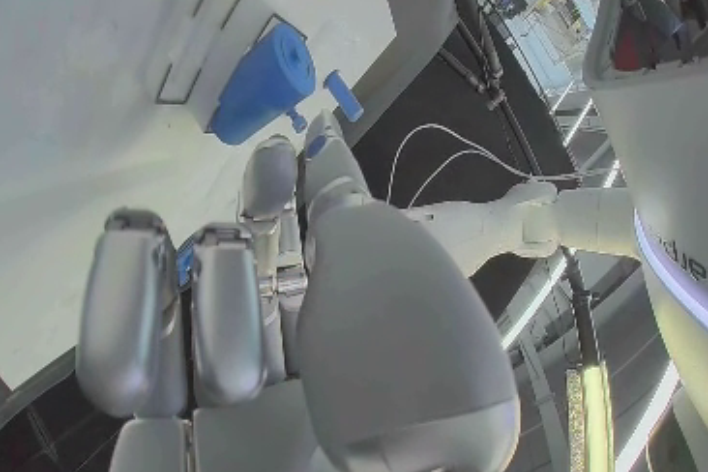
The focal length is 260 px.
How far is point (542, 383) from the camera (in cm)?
184.6
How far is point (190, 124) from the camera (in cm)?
14.6
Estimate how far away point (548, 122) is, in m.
1.12
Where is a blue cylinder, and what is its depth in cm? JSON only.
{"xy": [277, 72], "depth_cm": 11.3}
